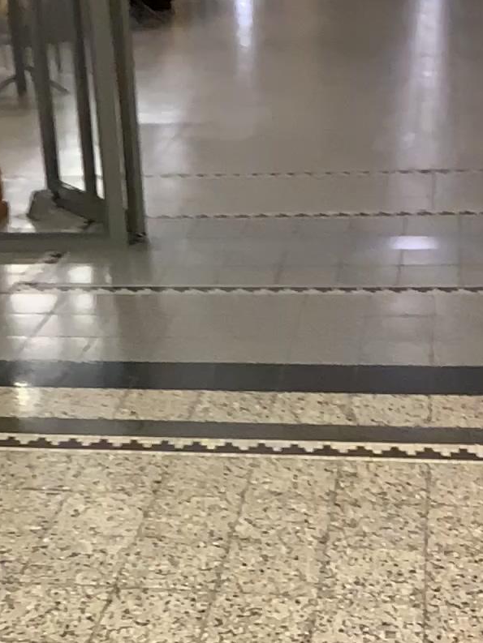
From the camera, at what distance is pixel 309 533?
270cm

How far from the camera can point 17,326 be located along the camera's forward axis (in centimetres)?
397

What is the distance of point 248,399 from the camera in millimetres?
3371

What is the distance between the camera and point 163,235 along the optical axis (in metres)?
4.71

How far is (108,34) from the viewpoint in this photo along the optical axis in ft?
15.0

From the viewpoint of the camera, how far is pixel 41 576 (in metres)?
2.57

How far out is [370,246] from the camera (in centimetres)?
451
